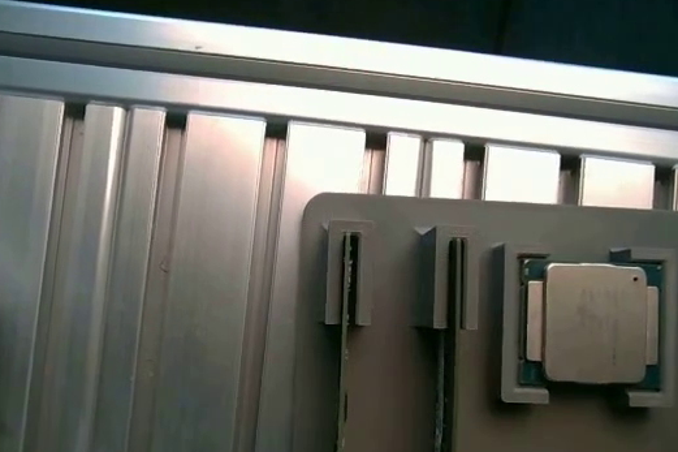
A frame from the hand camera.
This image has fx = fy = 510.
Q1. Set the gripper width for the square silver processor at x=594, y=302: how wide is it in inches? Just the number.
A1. 1.5

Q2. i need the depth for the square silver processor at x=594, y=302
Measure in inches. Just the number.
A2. 7.1

